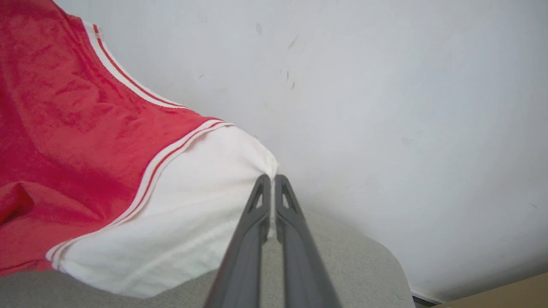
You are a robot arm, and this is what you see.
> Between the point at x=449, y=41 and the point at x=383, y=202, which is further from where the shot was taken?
the point at x=383, y=202
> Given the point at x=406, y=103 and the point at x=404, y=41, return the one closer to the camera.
the point at x=404, y=41
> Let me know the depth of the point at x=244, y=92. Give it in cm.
43.5 cm
